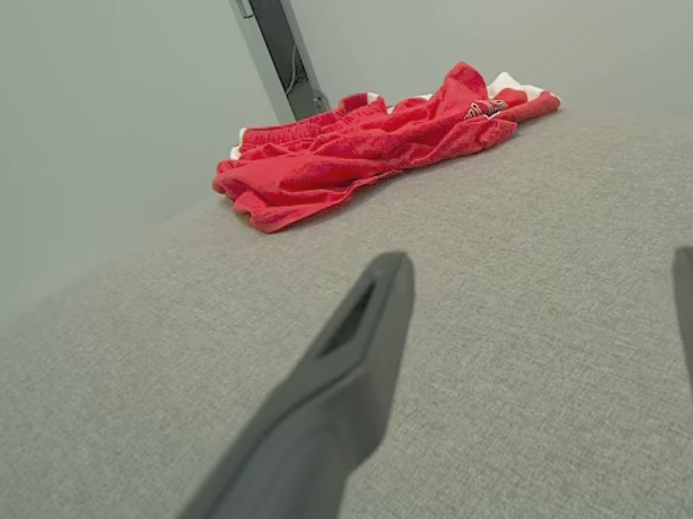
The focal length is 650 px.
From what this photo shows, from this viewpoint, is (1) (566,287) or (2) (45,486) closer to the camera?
(1) (566,287)

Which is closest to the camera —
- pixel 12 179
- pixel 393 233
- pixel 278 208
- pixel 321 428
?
pixel 321 428

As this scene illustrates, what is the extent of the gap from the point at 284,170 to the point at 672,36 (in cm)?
53.7

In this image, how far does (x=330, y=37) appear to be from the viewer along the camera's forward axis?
49.11 inches

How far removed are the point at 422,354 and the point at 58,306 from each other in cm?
32.0

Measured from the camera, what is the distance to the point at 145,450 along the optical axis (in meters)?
0.36

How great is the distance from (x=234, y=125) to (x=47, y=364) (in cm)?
66.8

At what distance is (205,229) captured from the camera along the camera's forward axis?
556 millimetres

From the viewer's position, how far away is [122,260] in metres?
0.56

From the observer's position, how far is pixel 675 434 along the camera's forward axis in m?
0.23

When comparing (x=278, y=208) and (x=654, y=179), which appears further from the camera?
(x=278, y=208)

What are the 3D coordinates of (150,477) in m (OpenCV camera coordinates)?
(-0.088, 0.102, 0.343)

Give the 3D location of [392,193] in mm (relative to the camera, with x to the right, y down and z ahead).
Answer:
(34, -48, 485)

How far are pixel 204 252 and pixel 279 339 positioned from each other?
153 mm

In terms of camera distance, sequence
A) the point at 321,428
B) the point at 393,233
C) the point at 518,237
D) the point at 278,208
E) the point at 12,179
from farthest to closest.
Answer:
the point at 12,179 > the point at 278,208 > the point at 393,233 > the point at 518,237 > the point at 321,428

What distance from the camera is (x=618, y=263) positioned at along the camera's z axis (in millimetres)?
316

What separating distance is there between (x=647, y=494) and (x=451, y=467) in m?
0.08

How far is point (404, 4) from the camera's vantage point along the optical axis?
1.05 metres

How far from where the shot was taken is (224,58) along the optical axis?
1.04 metres

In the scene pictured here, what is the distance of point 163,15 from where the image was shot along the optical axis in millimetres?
977

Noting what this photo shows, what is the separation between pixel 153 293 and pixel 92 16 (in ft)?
1.96

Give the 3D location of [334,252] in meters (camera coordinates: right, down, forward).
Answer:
(-0.006, -0.004, 0.435)

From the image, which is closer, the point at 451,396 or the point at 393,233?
the point at 451,396
